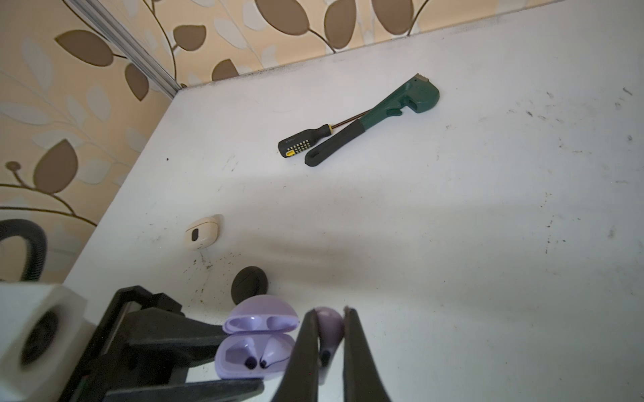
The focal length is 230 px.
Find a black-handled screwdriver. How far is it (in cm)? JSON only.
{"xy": [298, 143], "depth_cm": 36.9}
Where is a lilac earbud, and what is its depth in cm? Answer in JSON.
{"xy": [329, 319], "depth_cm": 8.5}
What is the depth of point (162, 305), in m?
0.177
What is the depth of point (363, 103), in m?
0.397
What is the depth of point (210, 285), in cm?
32.9
